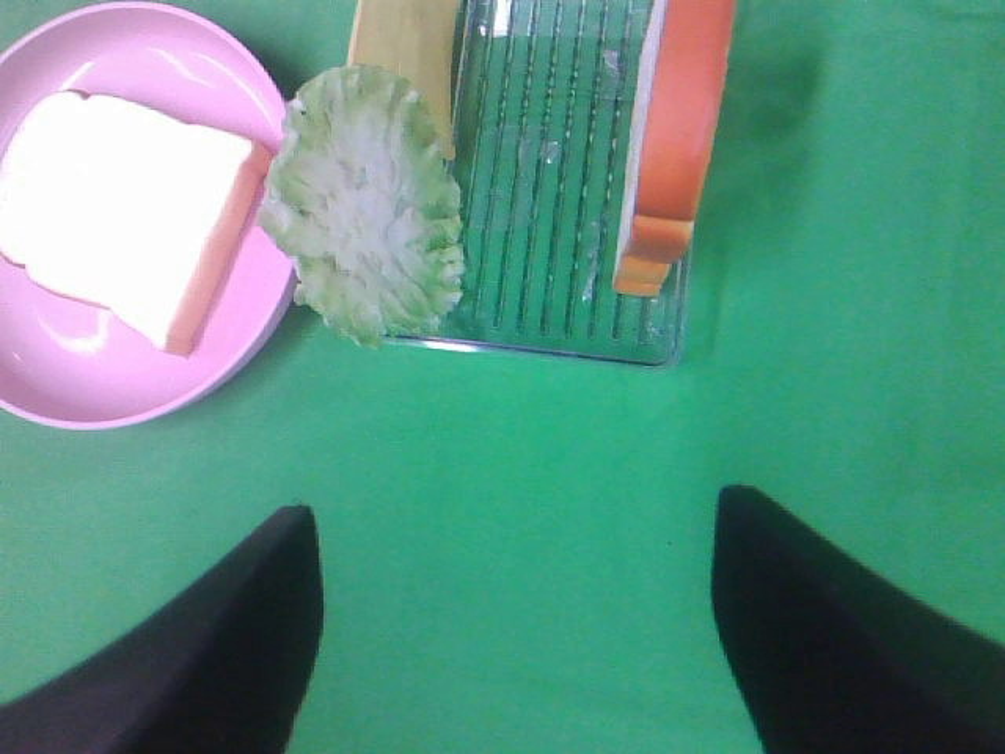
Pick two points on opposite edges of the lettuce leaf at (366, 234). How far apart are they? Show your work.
Real span ≈ 10.2 cm
Edge pixels: (325, 72), (392, 335)
Span in pixels = √((392 - 325)² + (335 - 72)²) = 271 px
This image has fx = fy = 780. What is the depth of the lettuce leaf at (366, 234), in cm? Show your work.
Depth = focal length · real span / span in pixels = 780 · 10.2 / 271 = 29.4 cm
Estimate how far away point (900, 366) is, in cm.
32.4
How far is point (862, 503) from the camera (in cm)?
31.9
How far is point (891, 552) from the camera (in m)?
0.315
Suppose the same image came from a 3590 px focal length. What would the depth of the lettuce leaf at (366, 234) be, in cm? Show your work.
Depth = focal length · real span / span in pixels = 3590 · 10.2 / 271 = 135.1 cm
